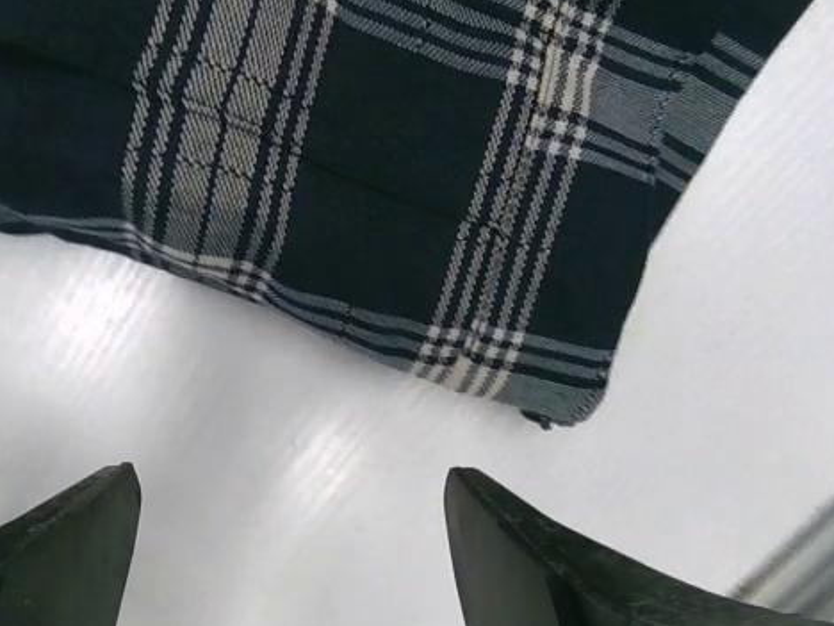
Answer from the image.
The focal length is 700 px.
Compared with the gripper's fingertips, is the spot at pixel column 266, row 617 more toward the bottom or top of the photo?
Bottom.

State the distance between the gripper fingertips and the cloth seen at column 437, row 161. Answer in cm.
Roughly 9.0 centimeters.

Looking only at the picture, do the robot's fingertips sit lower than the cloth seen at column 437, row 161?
Yes.

